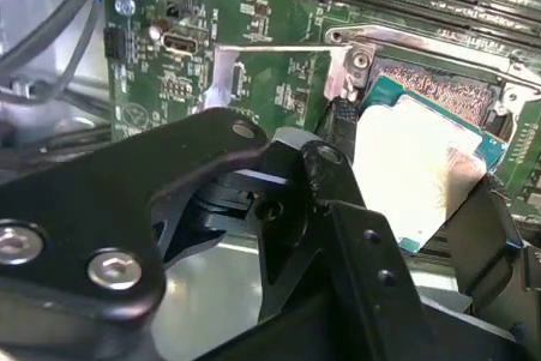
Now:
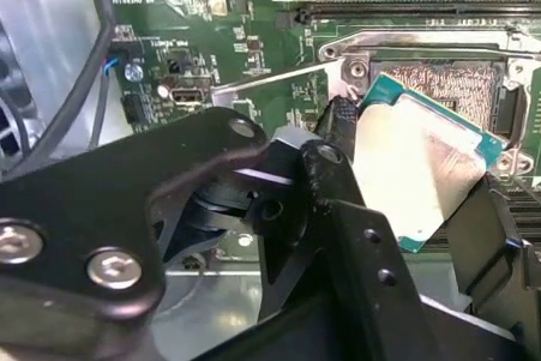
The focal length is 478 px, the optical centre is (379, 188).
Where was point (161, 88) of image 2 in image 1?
[153, 29]
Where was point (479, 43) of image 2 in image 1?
[482, 64]
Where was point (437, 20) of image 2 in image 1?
[448, 32]
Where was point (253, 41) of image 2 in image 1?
[262, 5]
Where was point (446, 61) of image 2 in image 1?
[447, 74]
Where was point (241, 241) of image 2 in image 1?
hidden
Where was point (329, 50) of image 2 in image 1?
[336, 35]
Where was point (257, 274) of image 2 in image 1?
hidden
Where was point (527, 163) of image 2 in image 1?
hidden
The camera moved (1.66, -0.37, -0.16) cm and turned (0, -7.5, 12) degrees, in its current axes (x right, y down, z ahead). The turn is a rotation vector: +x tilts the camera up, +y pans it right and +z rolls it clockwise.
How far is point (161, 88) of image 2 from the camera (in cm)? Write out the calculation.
Match in image 1: (153, 29)
Lens distortion: small
Corrected for the turn = (153, 29) rotated by (0, 7.5, -12) degrees = (199, 79)
Shift in x = 199 - 161 = 38 px
Pixels from centre = 199 - 379 = -180 px
Depth = (focal length * move right - pixels from centre * move ahead) / shift = (478 * 1.66 - (-180) * (-0.16)) / 38 = (793.48 - 28.8) / 38 = 764.68 / 38 = 20.1 cm
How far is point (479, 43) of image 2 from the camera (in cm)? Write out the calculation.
Match in image 1: (482, 64)
Lens distortion: small
Corrected for the turn = (482, 64) rotated by (0, 7.5, -12) degrees = (520, 34)
Shift in x = 520 - 479 = 41 px
Pixels from centre = 520 - 379 = 141 px
Depth = (focal length * move right - pixels from centre * move ahead) / shift = (478 * 1.66 - 141 * (-0.16)) / 41 = (793.48 - (-22.56)) / 41 = 816.04 / 41 = 19.9 cm
